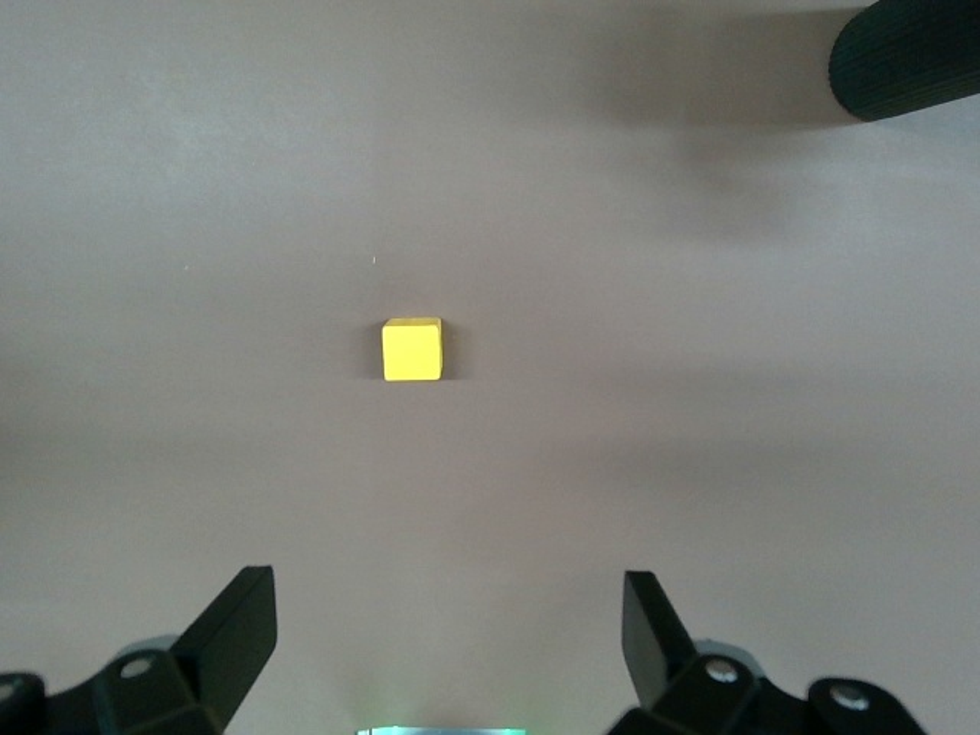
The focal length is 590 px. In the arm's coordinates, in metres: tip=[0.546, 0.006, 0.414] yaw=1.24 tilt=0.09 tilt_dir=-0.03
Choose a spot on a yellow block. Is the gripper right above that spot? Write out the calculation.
Yellow block: pixel (409, 340)
Spot straight below the gripper: (466, 345)
Offset right in the image ≈ -0.049 m
Offset up in the image ≈ 0.012 m
Image right, in the arm's axes = (cos(yaw), sin(yaw)) = (cos(1.24), sin(1.24)) = (0.325, 0.946)
Image up, in the arm's axes = (-sin(yaw), cos(yaw)) = (-0.946, 0.325)
Move = offset right × image right + offset up × image up = -0.049 × (0.325, 0.946) + 0.012 × (-0.946, 0.325) = (-0.027, -0.042) m
Goal = tip + move = (0.546, 0.006) + (-0.027, -0.042) = (0.519, -0.036) m
Length of the move = √((-0.027)² + (-0.042)²) = 0.050 m
Lined up (within 0.02 m)? 0.050 ≥ 0.02, so no
